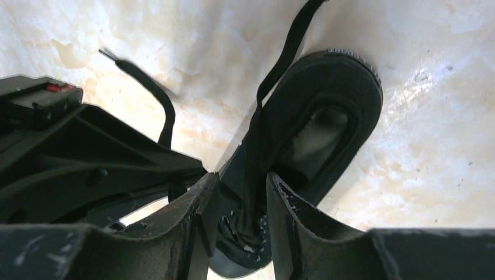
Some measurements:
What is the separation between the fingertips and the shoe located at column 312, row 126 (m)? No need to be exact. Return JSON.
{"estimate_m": 0.05}
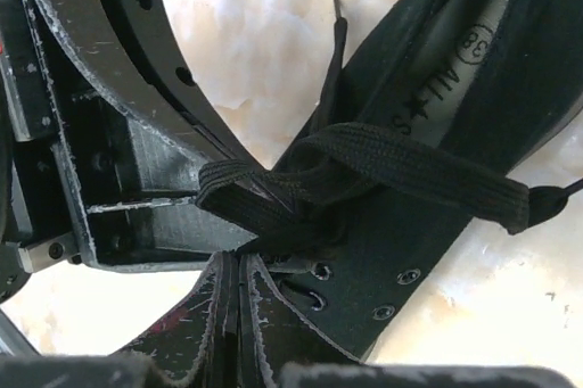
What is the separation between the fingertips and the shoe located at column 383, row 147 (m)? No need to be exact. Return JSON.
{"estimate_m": 0.06}
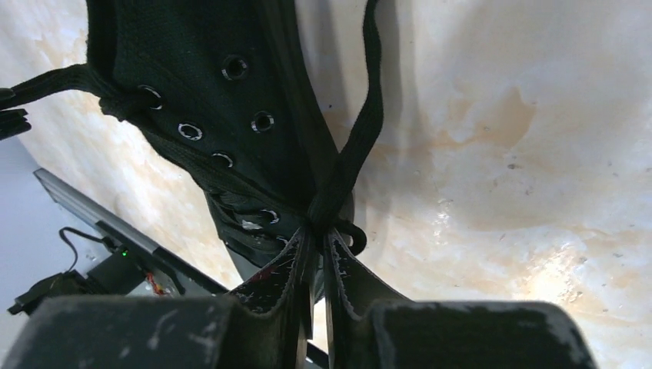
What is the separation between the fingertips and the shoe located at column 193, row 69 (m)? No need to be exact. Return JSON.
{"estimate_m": 0.08}
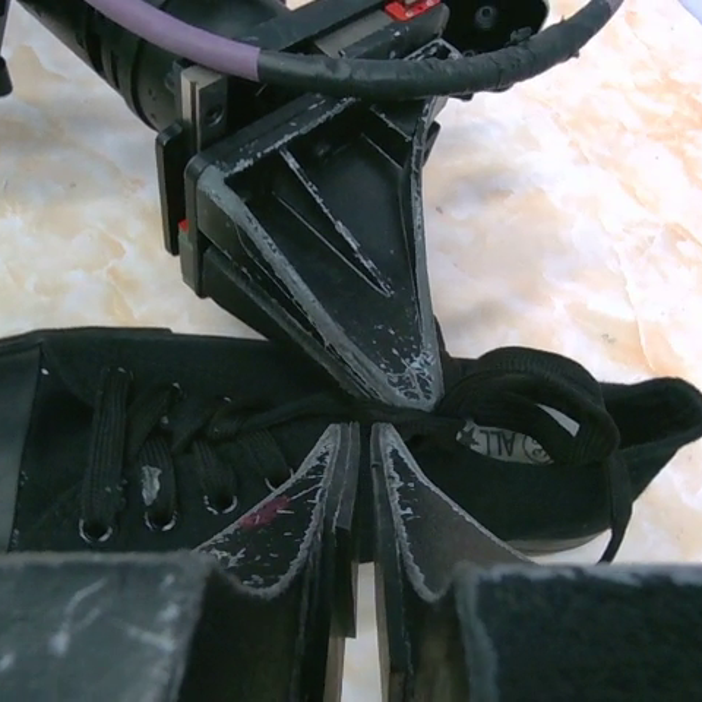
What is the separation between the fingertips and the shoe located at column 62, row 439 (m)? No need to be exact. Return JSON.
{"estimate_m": 0.09}
